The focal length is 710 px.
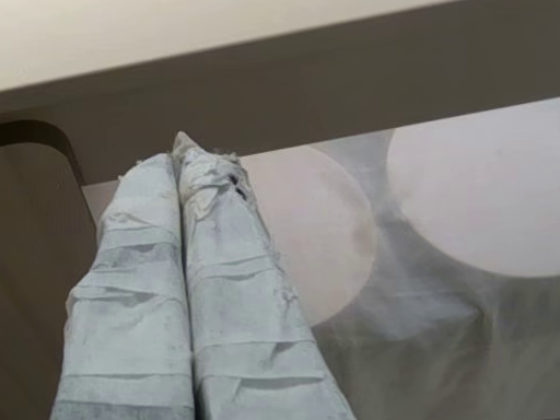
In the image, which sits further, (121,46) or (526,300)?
(526,300)

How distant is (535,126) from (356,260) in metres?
0.253

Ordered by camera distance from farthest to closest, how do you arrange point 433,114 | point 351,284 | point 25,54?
point 351,284 → point 433,114 → point 25,54

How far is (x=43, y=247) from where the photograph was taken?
1.364 ft

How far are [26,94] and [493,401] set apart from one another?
2.331 feet

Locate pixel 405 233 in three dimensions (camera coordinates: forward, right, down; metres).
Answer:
(0.755, 0.122, 0.025)

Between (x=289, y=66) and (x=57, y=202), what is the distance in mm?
150

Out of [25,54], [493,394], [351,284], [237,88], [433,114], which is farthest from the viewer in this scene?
[493,394]

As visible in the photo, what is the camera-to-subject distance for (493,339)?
76.0cm

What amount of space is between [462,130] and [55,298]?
51.0cm

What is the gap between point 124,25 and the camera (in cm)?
33.4

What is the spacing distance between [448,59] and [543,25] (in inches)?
1.77

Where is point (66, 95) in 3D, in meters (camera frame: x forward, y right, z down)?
(0.321, -0.102, -0.055)

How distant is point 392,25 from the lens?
0.342 m

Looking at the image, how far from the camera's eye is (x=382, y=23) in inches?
13.34

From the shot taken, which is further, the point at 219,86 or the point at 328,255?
the point at 328,255

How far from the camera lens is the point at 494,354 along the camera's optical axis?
77.6cm

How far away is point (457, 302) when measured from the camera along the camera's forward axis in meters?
0.738

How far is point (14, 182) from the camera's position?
35.7 centimetres

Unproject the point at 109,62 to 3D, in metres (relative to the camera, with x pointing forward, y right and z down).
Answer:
(0.319, -0.080, -0.069)

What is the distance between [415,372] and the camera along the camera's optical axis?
773 millimetres

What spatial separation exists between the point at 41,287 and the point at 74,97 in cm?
18.2

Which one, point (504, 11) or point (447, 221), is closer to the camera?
point (504, 11)
